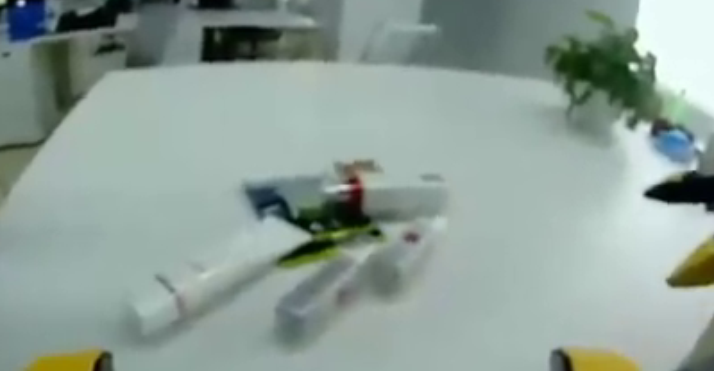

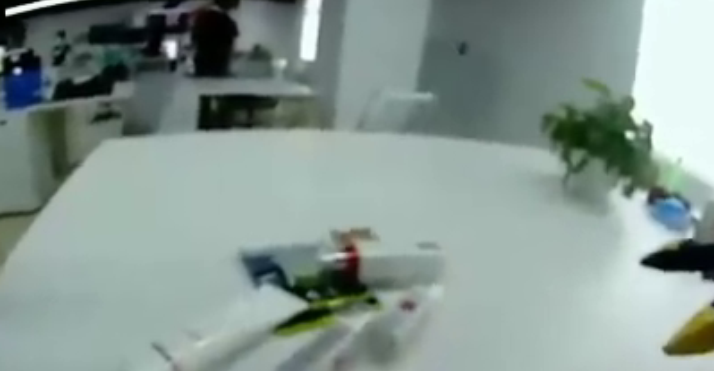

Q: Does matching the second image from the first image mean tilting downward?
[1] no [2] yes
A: [1]
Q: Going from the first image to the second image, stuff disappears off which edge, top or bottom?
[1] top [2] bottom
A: [2]
